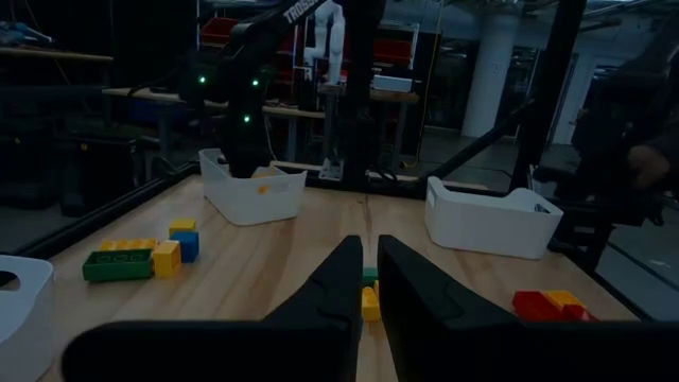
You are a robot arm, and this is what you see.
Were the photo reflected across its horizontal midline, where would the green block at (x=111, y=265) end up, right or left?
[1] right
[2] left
[2]
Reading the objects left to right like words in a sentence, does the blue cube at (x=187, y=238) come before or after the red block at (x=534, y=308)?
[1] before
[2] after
[1]
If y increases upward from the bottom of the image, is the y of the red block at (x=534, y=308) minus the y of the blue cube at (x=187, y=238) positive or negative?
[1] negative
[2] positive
[1]
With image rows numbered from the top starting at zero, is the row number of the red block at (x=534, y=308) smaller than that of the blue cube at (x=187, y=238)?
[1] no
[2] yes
[1]
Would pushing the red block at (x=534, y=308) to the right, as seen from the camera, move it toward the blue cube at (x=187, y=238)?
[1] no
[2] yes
[1]
